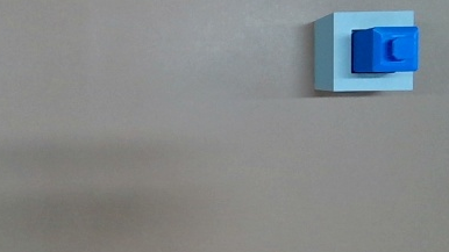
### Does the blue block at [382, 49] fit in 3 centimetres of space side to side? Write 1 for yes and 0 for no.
0

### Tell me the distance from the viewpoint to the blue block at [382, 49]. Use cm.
44.6 centimetres

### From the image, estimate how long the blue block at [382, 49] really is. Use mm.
69 millimetres

